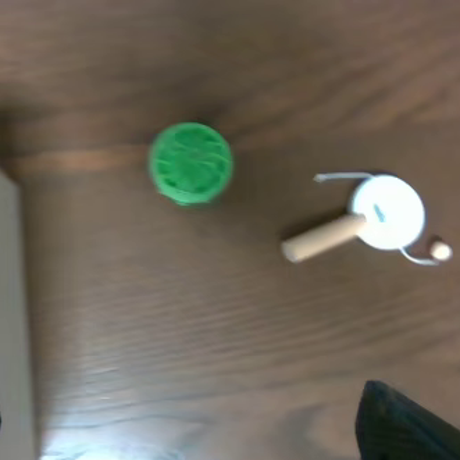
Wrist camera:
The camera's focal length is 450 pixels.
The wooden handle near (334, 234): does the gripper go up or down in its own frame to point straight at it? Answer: It's down.
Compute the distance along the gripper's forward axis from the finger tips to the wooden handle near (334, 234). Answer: 8.1in more.
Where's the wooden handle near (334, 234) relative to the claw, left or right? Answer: It's right for the wooden handle near (334, 234).
